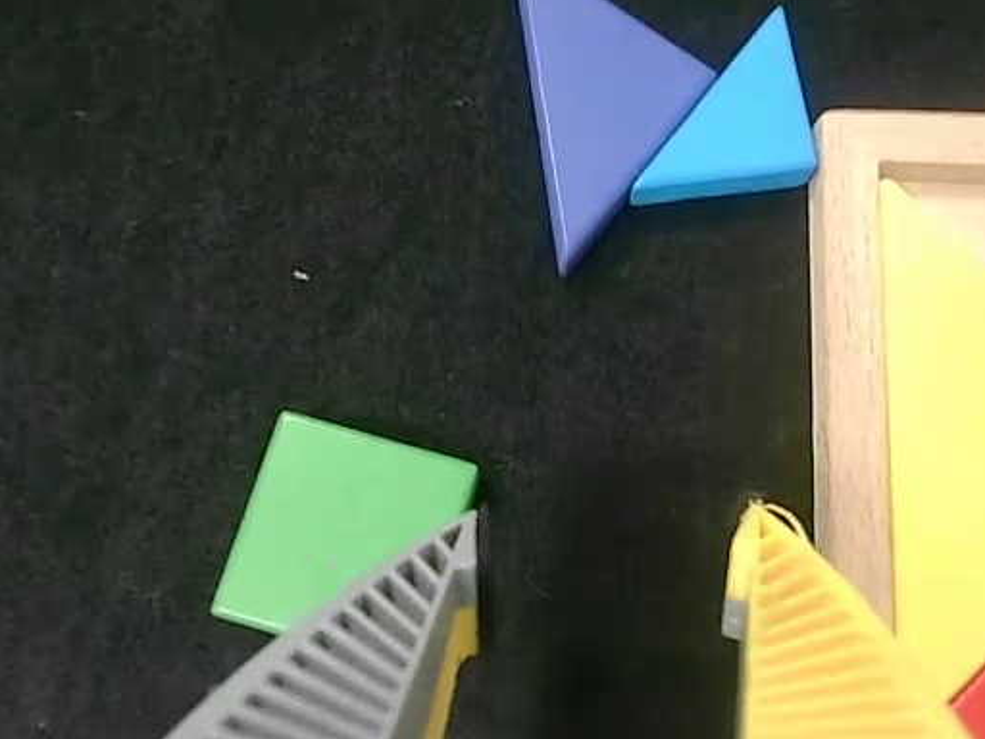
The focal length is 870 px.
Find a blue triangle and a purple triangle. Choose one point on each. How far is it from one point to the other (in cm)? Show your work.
Blue triangle: pixel (735, 118), depth ≈ 16.3 cm
Purple triangle: pixel (601, 99), depth ≈ 16.2 cm
Gap across the image ≈ 2.5 cm
Depth gap = 16.3 - 16.2 = 0.1 cm
Total distance = √(gap across the image² + depth gap²) = √(2.5² + 0.1²) = 2.5 cm
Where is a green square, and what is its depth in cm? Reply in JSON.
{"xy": [345, 520], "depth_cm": 14.5}
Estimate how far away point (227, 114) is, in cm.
17.2
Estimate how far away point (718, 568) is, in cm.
15.2
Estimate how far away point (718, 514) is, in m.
0.154
